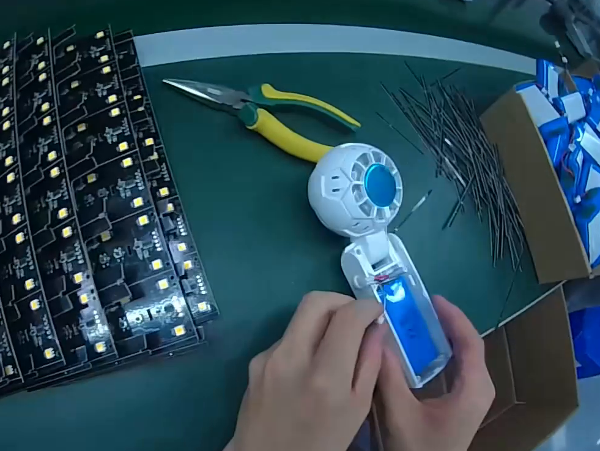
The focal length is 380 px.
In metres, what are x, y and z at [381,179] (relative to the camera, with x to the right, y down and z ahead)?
(0.053, -0.030, 0.238)

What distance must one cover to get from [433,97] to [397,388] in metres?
0.289

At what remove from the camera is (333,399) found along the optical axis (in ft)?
0.532

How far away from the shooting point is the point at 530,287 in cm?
34.6

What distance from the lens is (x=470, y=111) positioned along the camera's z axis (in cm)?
38.2

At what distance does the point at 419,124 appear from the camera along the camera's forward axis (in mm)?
345

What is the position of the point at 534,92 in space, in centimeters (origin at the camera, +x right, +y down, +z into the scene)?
(24.3, -14.2, 31.8)

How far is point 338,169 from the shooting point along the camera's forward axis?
232 mm

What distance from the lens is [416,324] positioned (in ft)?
0.833

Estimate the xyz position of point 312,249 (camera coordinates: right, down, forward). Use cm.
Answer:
(0.8, 1.7, 26.3)

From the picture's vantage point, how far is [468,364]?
0.698ft

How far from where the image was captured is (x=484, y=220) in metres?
0.343

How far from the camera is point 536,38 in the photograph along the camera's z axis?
0.344 m
